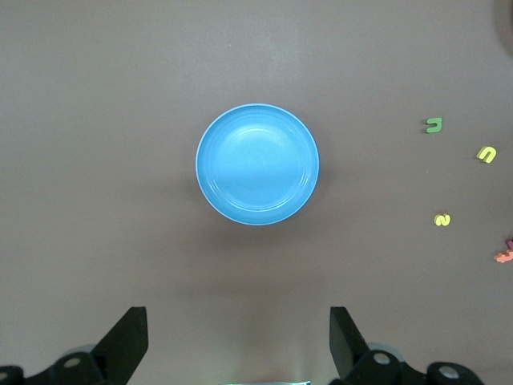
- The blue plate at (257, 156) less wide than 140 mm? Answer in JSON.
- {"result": false}
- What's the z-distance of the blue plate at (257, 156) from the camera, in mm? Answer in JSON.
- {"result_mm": 512}
